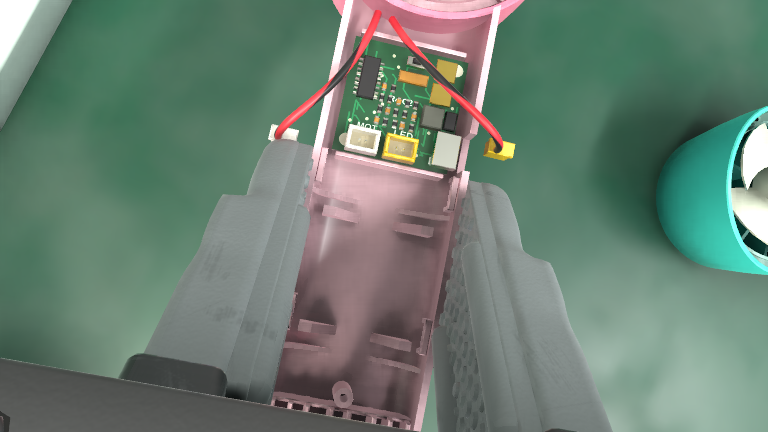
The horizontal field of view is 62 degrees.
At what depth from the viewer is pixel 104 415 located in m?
0.060

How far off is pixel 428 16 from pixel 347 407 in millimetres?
92

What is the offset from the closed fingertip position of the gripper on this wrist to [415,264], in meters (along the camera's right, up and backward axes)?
(0.009, -0.013, 0.000)

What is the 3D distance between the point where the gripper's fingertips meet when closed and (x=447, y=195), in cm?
1.7

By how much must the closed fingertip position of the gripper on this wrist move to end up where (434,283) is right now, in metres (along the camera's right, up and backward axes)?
(0.013, -0.017, 0.004)

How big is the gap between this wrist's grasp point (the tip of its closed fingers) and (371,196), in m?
0.004

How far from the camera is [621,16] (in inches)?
10.59

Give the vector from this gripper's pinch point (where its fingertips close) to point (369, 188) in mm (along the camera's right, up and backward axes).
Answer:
(-2, 6, -1)

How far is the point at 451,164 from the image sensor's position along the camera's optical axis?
14.9cm

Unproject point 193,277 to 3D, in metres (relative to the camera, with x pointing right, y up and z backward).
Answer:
(-0.028, -0.009, -0.095)

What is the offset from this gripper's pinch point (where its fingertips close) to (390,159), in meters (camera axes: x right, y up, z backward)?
(0.003, 0.012, 0.004)

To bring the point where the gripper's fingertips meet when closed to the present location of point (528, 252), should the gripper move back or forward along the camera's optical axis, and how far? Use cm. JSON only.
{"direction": "forward", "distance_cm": 10.2}

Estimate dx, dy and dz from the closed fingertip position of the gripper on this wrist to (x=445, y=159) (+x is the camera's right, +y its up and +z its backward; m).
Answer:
(0.016, 0.012, 0.004)

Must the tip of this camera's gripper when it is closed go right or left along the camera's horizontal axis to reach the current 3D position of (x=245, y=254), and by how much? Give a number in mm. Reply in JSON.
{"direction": "left", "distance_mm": 21}

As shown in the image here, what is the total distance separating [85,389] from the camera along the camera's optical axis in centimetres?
6.2

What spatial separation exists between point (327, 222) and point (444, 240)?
2.8cm

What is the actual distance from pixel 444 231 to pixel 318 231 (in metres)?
0.030

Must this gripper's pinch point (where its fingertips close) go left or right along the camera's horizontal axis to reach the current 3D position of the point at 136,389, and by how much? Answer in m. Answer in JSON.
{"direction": "left", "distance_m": 0.023}

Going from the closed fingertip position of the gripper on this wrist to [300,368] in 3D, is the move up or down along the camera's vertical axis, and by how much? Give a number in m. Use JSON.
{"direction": "down", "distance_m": 0.037}

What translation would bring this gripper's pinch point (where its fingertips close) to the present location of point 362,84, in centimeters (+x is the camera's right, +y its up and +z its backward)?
(-0.4, 3.0, 0.4)
